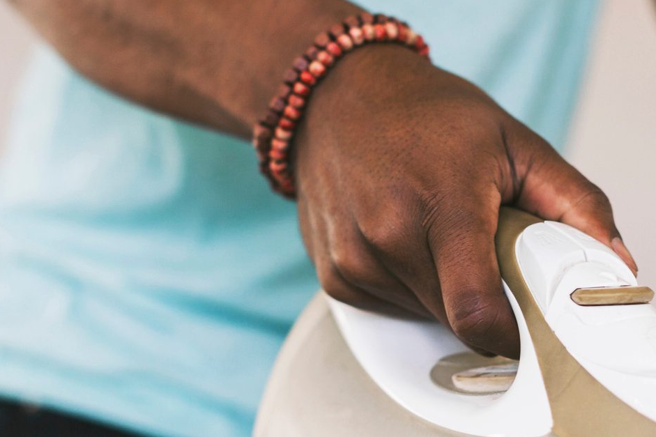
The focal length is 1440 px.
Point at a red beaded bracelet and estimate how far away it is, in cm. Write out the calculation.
Pixel: (307, 81)
Endpoints: (258, 168), (380, 12)
Span in the image = sqrt((380 - 258)^2 + (168 - 12)^2) = 198 px
Actual span: about 8.1 cm
Depth = focal length * actual span / span in the image = 1440 * 8.1 / 198 = 58.9 cm
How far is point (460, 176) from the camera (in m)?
0.54
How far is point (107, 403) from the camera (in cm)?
79.4
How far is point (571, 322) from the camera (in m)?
0.53
